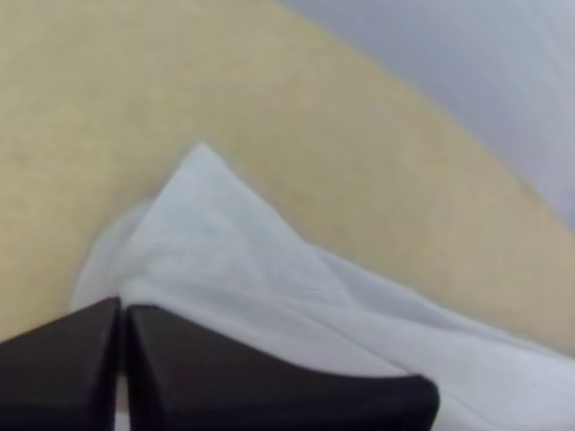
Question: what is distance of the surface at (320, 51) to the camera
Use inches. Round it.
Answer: 12 inches

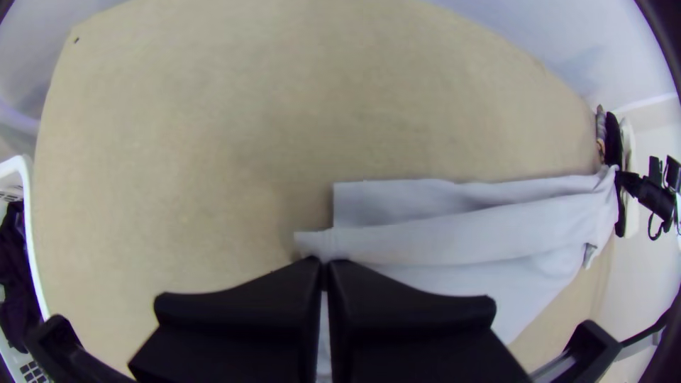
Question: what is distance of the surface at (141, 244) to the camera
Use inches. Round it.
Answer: 5 inches

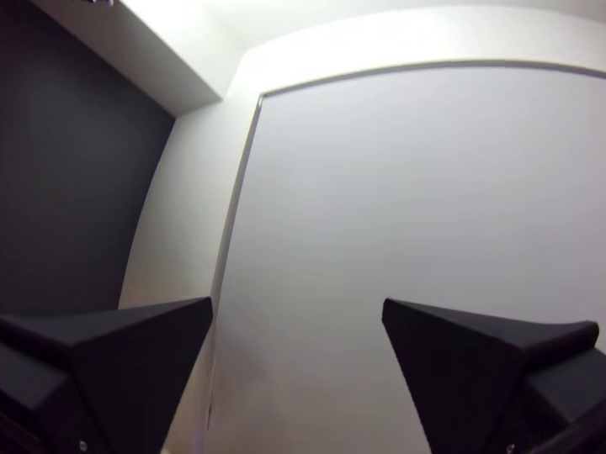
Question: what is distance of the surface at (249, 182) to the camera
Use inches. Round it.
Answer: 36 inches

